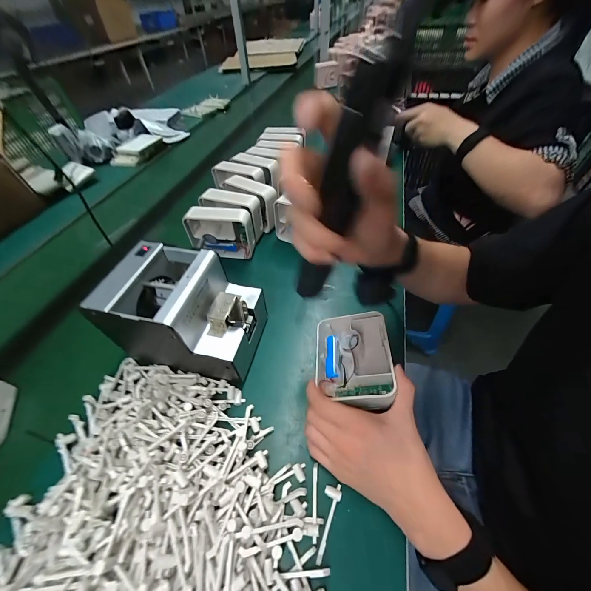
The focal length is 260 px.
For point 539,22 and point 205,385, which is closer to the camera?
point 205,385

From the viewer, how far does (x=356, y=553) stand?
27.3 cm

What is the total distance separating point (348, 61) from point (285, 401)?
1.832 m

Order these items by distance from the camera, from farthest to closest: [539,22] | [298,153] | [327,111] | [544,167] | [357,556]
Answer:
[327,111] > [539,22] > [544,167] > [357,556] > [298,153]

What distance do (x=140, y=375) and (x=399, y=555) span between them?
1.293ft

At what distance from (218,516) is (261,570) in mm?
64

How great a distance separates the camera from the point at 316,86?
128.8 centimetres

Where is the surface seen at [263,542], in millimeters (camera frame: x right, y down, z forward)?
(-33, 251, 260)

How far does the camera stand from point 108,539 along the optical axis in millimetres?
262

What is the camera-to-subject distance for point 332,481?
30.4cm

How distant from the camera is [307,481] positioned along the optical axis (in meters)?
0.304

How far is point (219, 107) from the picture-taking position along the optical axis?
1.185 metres

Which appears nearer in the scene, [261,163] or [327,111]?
[261,163]

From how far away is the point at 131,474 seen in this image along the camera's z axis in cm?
29.6

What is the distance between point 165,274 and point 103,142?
0.817 metres

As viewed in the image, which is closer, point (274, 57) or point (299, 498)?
point (299, 498)

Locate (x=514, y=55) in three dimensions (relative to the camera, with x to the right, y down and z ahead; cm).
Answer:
(47.0, -51.7, 55.1)

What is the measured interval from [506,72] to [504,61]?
45 millimetres

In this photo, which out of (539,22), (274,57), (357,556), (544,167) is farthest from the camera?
(274,57)

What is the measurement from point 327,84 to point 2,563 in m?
1.749

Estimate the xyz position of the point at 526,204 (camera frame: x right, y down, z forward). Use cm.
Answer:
(42.9, -16.9, 47.7)

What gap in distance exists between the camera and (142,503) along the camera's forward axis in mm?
265

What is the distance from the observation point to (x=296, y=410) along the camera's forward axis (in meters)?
0.358
